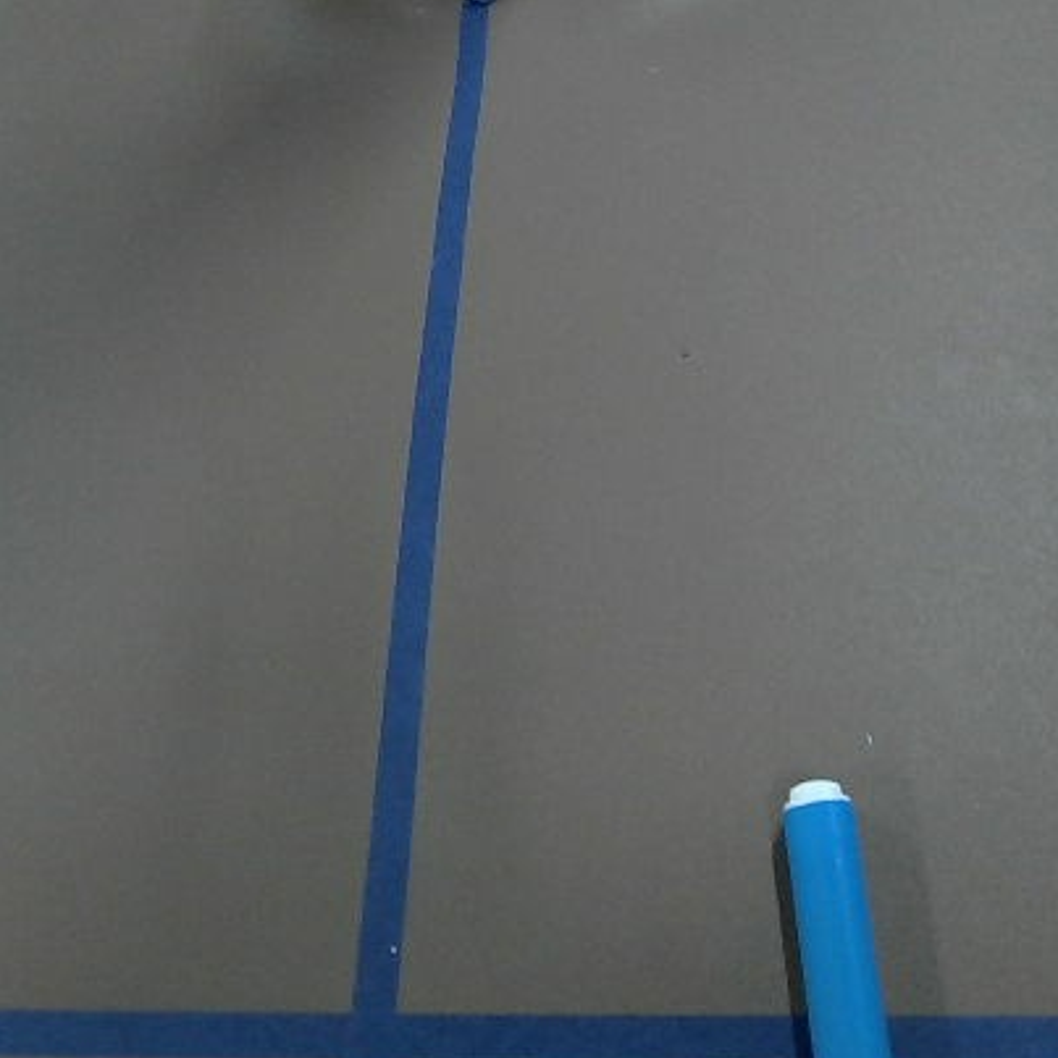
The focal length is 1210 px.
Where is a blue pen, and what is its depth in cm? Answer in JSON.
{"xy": [823, 833], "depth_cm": 25.8}
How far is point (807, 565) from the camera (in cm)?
30.7
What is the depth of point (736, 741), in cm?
28.5
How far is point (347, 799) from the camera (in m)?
0.290
